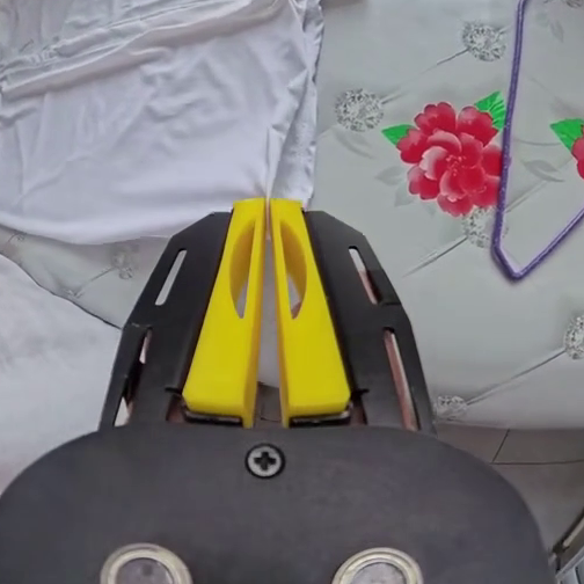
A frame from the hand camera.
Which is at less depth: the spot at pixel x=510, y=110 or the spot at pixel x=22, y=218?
the spot at pixel x=510, y=110

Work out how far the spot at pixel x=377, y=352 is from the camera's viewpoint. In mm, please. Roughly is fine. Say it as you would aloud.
seventy-three millimetres

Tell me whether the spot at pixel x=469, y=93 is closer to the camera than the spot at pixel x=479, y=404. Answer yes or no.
yes

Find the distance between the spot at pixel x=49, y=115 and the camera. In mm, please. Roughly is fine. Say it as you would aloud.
two hundred fifty-six millimetres

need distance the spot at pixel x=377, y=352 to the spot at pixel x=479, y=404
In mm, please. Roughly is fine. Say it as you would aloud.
one hundred ninety-three millimetres

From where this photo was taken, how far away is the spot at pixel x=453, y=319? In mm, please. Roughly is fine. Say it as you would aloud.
two hundred two millimetres

